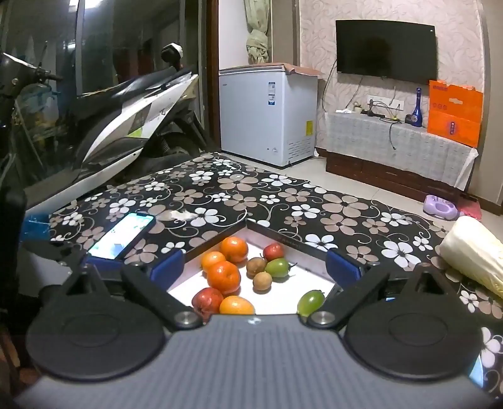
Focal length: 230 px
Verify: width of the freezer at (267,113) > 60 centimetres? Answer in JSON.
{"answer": true}
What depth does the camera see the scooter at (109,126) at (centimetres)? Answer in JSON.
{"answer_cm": 93.9}
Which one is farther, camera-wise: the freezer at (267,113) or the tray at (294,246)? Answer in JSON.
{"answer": "freezer"}
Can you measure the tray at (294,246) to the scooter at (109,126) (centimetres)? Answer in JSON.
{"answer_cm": 105.6}
